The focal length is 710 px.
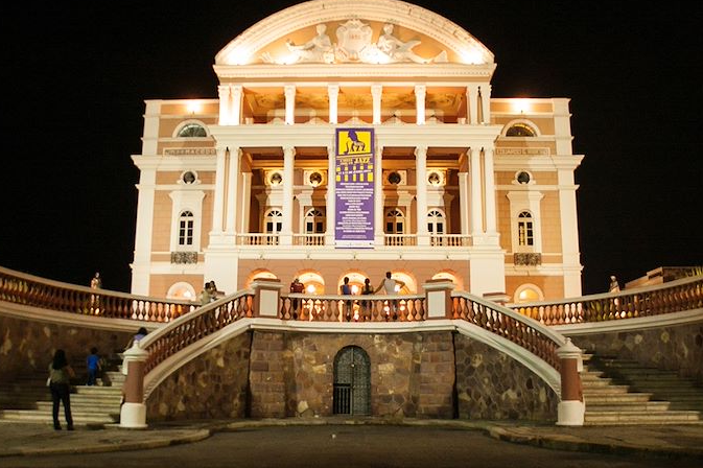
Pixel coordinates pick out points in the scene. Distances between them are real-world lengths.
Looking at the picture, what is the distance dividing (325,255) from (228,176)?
645cm

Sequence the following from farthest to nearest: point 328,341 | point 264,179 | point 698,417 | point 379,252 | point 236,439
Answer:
1. point 264,179
2. point 379,252
3. point 328,341
4. point 698,417
5. point 236,439

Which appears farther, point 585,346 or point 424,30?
point 424,30

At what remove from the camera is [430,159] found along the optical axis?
37977 mm

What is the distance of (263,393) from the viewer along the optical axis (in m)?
18.5

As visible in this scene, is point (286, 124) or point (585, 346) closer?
point (585, 346)

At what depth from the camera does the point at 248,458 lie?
9836 mm

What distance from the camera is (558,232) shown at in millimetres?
38078

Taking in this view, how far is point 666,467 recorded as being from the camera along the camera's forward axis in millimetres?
8962

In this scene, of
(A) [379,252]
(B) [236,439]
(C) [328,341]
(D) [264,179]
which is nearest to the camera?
(B) [236,439]

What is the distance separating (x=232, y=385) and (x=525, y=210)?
24.3 metres

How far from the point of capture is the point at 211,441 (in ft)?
40.3

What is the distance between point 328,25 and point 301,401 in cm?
2308

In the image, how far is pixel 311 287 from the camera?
33.6 m

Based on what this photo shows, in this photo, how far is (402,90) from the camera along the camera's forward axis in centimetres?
3694

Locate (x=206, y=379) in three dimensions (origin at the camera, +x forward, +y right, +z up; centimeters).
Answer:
(1736, -357, -358)

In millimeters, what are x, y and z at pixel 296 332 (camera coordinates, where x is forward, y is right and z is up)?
(19462, -1523, -2713)

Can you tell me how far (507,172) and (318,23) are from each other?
12.8m

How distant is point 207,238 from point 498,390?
910 inches

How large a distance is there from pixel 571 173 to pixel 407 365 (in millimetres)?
23205

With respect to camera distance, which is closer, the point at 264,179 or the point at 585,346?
the point at 585,346

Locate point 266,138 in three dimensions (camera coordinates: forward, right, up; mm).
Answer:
(34883, -4156, 4690)

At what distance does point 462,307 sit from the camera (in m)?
18.8
